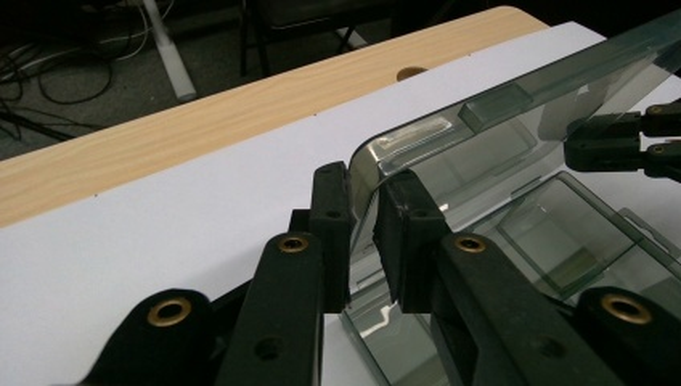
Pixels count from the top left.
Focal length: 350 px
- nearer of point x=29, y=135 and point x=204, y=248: Point x=204, y=248.
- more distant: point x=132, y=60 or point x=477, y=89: Point x=132, y=60.
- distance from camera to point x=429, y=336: 22.3cm.
